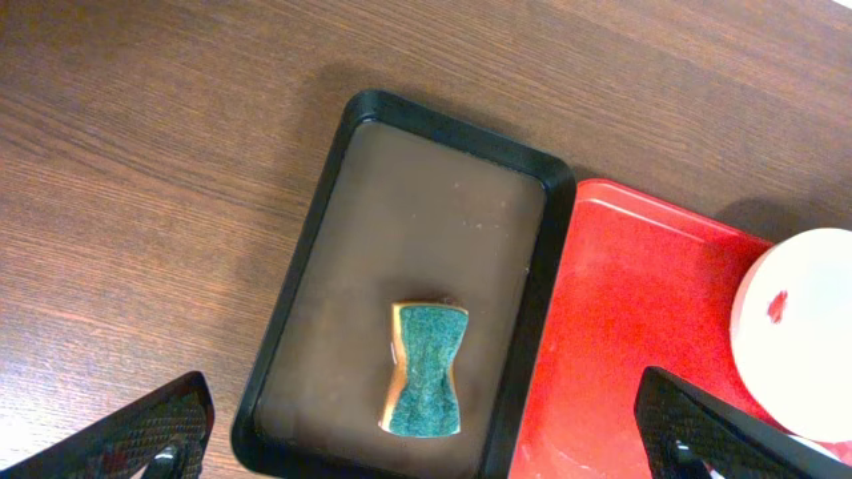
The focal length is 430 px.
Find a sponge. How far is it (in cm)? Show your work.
Pixel: (430, 323)
Edges: (419, 437), (429, 303)
Span in pixels = sqrt((429 - 419)**2 + (437 - 303)**2) = 134 px
Actual span ~ 9.2 cm
Depth = focal length * actual span / span in pixels = 430 * 9.2 / 134 = 29.5 cm
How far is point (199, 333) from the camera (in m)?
0.303
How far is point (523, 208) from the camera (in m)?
0.366
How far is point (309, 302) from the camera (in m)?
0.320
